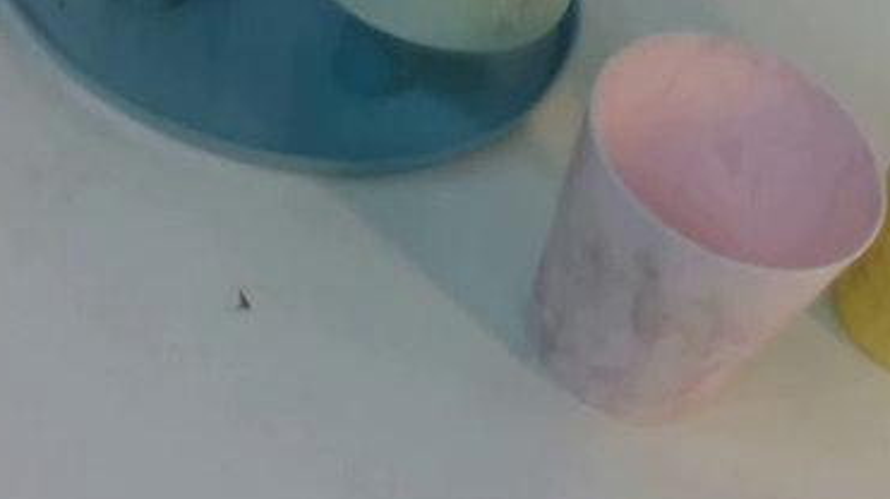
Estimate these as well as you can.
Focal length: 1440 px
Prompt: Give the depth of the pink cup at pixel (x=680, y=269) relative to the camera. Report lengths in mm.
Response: 338

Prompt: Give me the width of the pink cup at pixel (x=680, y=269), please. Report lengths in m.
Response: 0.071

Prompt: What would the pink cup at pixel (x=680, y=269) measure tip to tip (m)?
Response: 0.104

